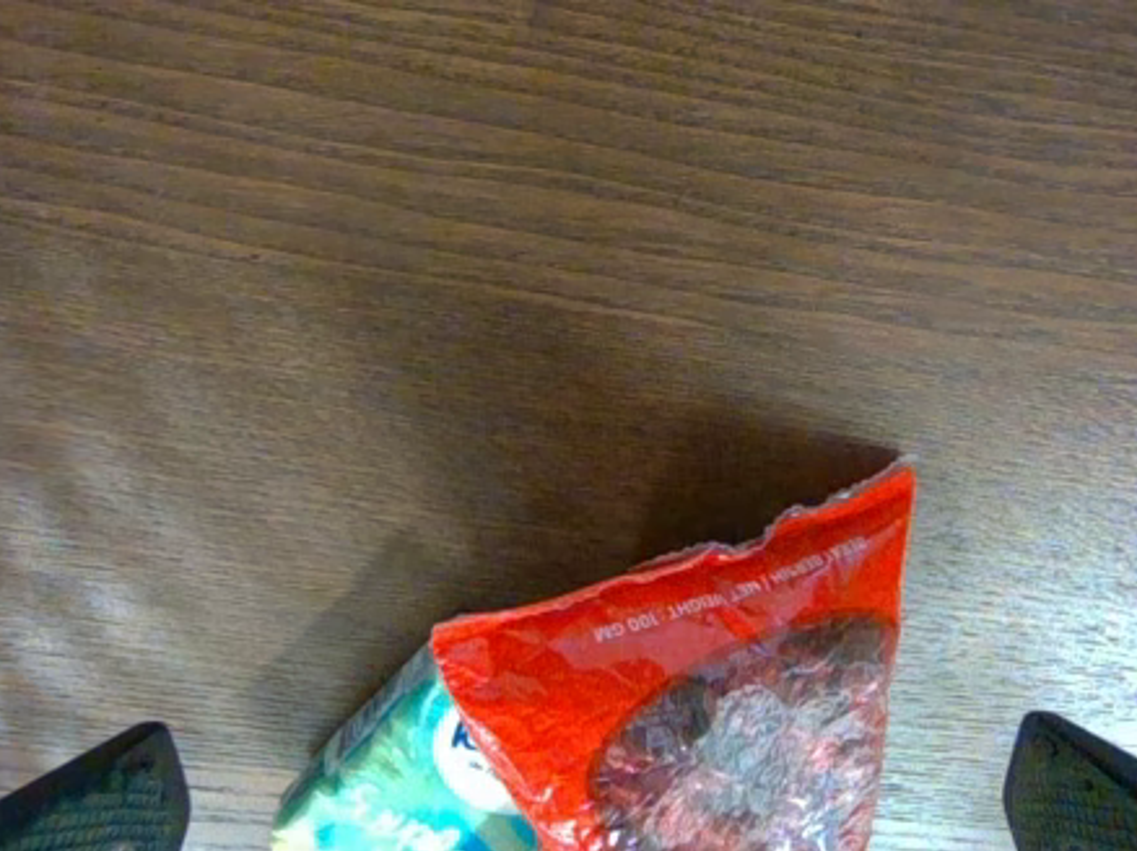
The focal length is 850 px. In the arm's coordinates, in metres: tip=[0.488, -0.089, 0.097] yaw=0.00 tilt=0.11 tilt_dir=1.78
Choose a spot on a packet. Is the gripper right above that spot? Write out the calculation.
Packet: at (401, 831)
Going straight down, the gripper lands at: (609, 460)
Offset right in the picture ~ -0.048 m
Offset up in the picture ~ -0.085 m
Picture right, in the arm's axes = (cos(yaw), sin(yaw)) = (cos(0.00), sin(0.00)) = (1.000, 0.000)
Picture up, in the arm's axes = (-sin(yaw), cos(yaw)) = (0.000, 1.000)
Move = offset right * picture right + offset up * picture up = -0.048 * (1.000, 0.000) + (-0.085) * (0.000, 1.000) = (-0.048, -0.085) m
New position = tip + move = (0.488, -0.089) + (-0.048, -0.085) = (0.440, -0.174) m
Length of the move = sqrt((-0.048)**2 + (-0.085)**2) = 0.098 m
Lined up (within 0.02 m)? 0.098 >= 0.02, so no
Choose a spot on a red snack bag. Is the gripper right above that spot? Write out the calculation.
Red snack bag: at (671, 696)
Going straight down, the gripper lands at: (609, 460)
Offset right in the picture ~ 0.013 m
Offset up in the picture ~ -0.031 m
Picture right, in the arm's axes = (cos(yaw), sin(yaw)) = (cos(0.00), sin(0.00)) = (1.000, 0.000)
Picture up, in the arm's axes = (-sin(yaw), cos(yaw)) = (0.000, 1.000)
Move = offset right * picture right + offset up * picture up = 0.013 * (1.000, 0.000) + (-0.031) * (0.000, 1.000) = (0.013, -0.031) m
New position = tip + move = (0.488, -0.089) + (0.013, -0.031) = (0.501, -0.120) m
Length of the move = sqrt(0.013**2 + (-0.031)**2) = 0.034 m
Lined up (within 0.02 m)? 0.034 >= 0.02, so no
